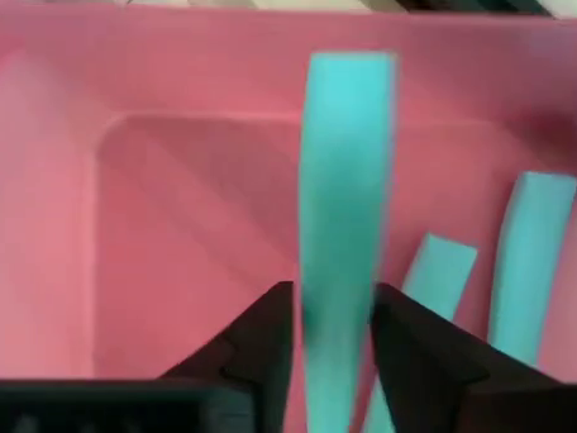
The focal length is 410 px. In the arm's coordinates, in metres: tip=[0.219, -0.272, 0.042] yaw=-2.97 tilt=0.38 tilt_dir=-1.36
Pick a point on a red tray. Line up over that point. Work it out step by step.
Red tray: at (10, 190)
Spot straight below the gripper: (324, 282)
Gap right in the image ≈ -0.119 m
Gap up in the image ≈ 0.035 m
Image right, in the arm's axes = (cos(yaw), sin(yaw)) = (cos(-2.97), sin(-2.97)) = (-0.985, -0.171)
Image up, in the arm's axes = (-sin(yaw), cos(yaw)) = (0.171, -0.985)
Move = gap right × image right + gap up × image up = -0.119 × (-0.985, -0.171) + 0.035 × (0.171, -0.985) = (0.123, -0.014) m
Target = tip + move = (0.219, -0.272) + (0.123, -0.014) = (0.342, -0.286) m
Distance to move = √(0.123² + (-0.014)²) = 0.124 m
Already lined up (within 0.02 m)? 0.124 ≥ 0.02, so no
